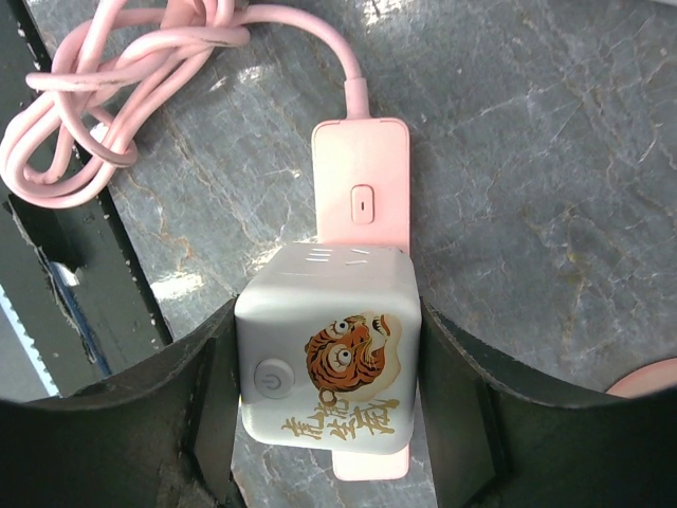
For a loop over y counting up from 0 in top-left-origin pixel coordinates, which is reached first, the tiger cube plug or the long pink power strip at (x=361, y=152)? the long pink power strip
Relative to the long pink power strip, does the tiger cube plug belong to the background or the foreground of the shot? the foreground
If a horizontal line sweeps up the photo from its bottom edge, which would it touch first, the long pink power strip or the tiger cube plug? the tiger cube plug
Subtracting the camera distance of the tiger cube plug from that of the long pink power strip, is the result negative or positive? positive
